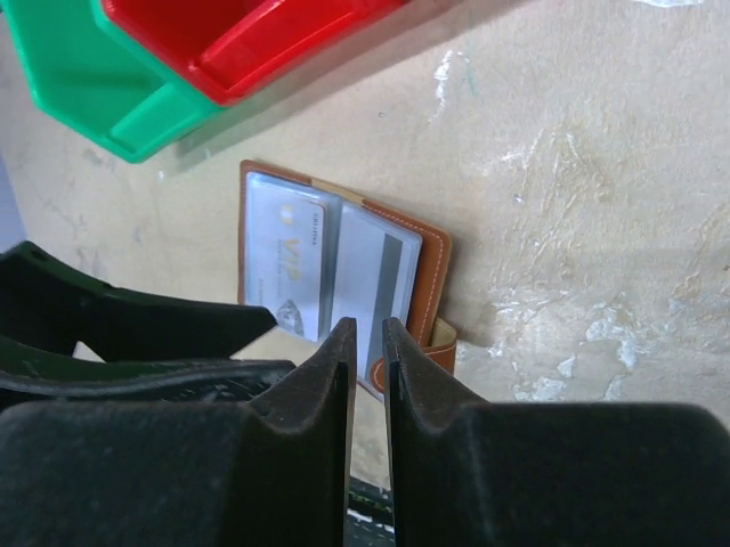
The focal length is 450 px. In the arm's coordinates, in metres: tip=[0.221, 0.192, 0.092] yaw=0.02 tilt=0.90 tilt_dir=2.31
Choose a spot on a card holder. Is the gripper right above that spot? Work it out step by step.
Card holder: pixel (435, 335)
Where the gripper would land: (480, 278)
Offset right in the image ≈ -0.017 m
Offset up in the image ≈ -0.029 m
Image right, in the arm's axes = (cos(yaw), sin(yaw)) = (cos(0.02), sin(0.02)) = (1.000, 0.020)
Image up, in the arm's axes = (-sin(yaw), cos(yaw)) = (-0.020, 1.000)
Move = offset right × image right + offset up × image up = -0.017 × (1.000, 0.020) + (-0.029) × (-0.020, 1.000) = (-0.016, -0.029) m
Target = tip + move = (0.221, 0.192) + (-0.016, -0.029) = (0.205, 0.163) m
Distance to move = √((-0.016)² + (-0.029)²) = 0.033 m
Lined up (within 0.02 m)? 0.033 ≥ 0.02, so no
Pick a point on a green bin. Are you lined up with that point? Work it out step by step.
Green bin: pixel (92, 79)
Where the gripper would land: (480, 278)
Offset right in the image ≈ -0.258 m
Offset up in the image ≈ 0.108 m
Image right, in the arm's axes = (cos(yaw), sin(yaw)) = (cos(0.02), sin(0.02)) = (1.000, 0.020)
Image up, in the arm's axes = (-sin(yaw), cos(yaw)) = (-0.020, 1.000)
Move = offset right × image right + offset up × image up = -0.258 × (1.000, 0.020) + 0.108 × (-0.020, 1.000) = (-0.260, 0.103) m
Target = tip + move = (0.221, 0.192) + (-0.260, 0.103) = (-0.039, 0.295) m
Distance to move = √((-0.260)² + 0.103²) = 0.280 m
Lined up (within 0.02 m)? 0.280 ≥ 0.02, so no
